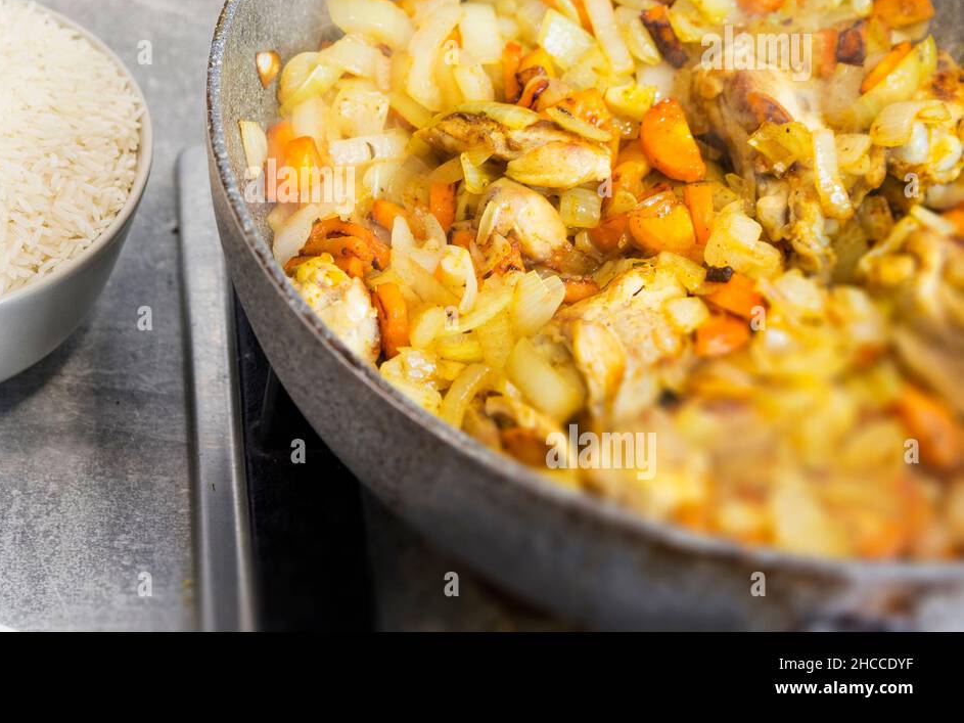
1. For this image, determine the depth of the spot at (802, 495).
In this image, the depth of the spot at (802, 495) is roughly 387 mm.
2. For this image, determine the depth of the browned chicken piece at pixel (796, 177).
In this image, the depth of the browned chicken piece at pixel (796, 177) is roughly 490 mm.
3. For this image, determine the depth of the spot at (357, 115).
In this image, the depth of the spot at (357, 115) is roughly 521 mm.
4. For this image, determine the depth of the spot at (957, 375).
In this image, the depth of the spot at (957, 375) is roughly 390 mm.
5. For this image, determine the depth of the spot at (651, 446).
In this image, the depth of the spot at (651, 446) is roughly 406 mm.
